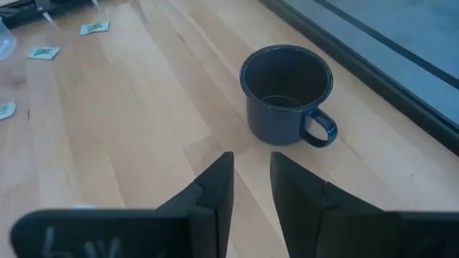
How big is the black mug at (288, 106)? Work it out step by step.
True size ≈ 12.4 cm
Opposite edges: (283, 45), (291, 143)
Size in pixels = √((291 − 283)² + (143 − 45)²) = 98 px
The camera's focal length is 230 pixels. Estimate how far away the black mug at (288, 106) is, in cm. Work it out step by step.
Distance = focal length × true size / size in pixels = 230 × 12.4 / 98 = 29.1 cm
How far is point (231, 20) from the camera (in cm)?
47.3
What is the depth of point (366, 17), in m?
1.370
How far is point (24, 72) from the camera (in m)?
0.429
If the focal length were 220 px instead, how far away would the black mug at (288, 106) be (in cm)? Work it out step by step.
Distance = focal length × true size / size in pixels = 220 × 12.4 / 98 = 27.8 cm
